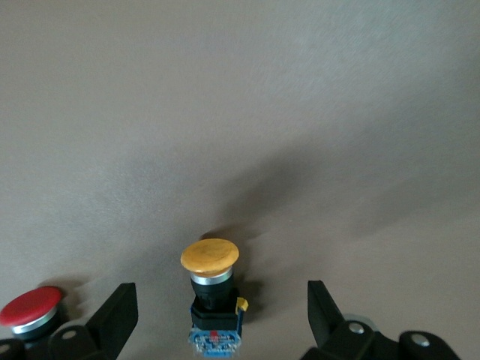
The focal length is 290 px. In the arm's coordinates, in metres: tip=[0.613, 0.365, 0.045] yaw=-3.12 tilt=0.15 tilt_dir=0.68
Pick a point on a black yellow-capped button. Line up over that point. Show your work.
Black yellow-capped button: pixel (209, 256)
Where the gripper would land: (229, 265)
Gap right in the picture ≈ -0.013 m
Gap up in the picture ≈ 0.003 m
Picture right, in the arm's axes = (cos(yaw), sin(yaw)) = (cos(-3.12), sin(-3.12)) = (-1.000, -0.022)
Picture up, in the arm's axes = (-sin(yaw), cos(yaw)) = (0.022, -1.000)
Move = gap right * picture right + gap up * picture up = -0.013 * (-1.000, -0.022) + 0.003 * (0.022, -1.000) = (0.013, -0.003) m
New position = tip + move = (0.613, 0.365) + (0.013, -0.003) = (0.626, 0.362) m
Length of the move = sqrt(0.013^2 + (-0.003)^2) = 0.013 m
Lined up before moving (within 0.02 m)? 0.013 < 0.02, so yes
